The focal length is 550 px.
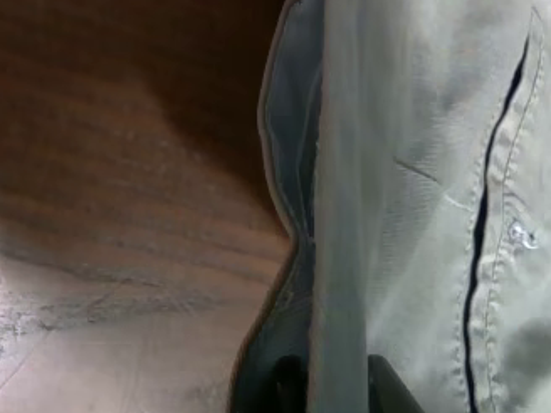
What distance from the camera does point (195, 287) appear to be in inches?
6.59

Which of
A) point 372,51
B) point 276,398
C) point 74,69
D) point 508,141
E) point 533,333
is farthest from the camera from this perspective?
point 533,333

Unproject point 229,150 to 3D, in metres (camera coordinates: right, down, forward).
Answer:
(-0.013, -0.016, 0.161)

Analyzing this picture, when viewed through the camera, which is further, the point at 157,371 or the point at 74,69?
the point at 157,371

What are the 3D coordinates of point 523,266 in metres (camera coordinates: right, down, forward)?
(0.101, 0.025, 0.215)

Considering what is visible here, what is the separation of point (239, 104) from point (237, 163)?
0.057ft

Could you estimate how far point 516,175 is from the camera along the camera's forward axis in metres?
0.202

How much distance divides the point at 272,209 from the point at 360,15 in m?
0.065

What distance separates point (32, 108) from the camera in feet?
0.461

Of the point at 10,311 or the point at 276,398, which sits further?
the point at 10,311

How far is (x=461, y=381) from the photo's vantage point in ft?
0.701

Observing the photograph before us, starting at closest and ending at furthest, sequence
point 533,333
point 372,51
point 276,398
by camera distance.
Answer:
1. point 276,398
2. point 372,51
3. point 533,333

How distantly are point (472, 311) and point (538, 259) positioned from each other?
0.124ft

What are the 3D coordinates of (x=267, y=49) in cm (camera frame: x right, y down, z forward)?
(-0.2, -4.6, 15.9)

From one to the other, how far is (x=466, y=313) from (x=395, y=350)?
0.112 ft

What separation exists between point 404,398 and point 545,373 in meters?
0.193

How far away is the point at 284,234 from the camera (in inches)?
6.87

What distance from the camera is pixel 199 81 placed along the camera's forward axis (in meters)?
0.154

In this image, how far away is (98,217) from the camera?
0.500ft

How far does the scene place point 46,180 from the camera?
145 mm

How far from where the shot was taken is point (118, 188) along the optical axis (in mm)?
152

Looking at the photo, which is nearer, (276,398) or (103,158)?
(276,398)
